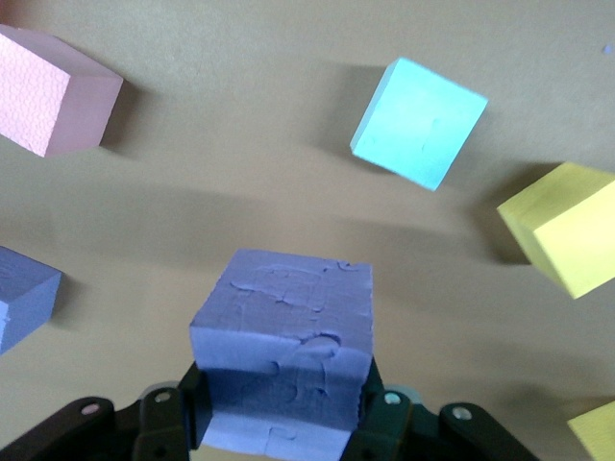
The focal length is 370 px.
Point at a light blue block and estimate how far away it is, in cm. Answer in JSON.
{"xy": [419, 119], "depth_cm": 22.3}
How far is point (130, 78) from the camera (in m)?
0.281
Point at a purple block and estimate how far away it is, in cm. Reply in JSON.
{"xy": [282, 338], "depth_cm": 11.8}
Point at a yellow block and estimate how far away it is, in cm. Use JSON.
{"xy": [560, 220], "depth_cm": 23.8}
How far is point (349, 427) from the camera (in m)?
0.128
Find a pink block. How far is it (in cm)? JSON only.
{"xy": [59, 95], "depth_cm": 23.0}
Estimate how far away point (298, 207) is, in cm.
30.8
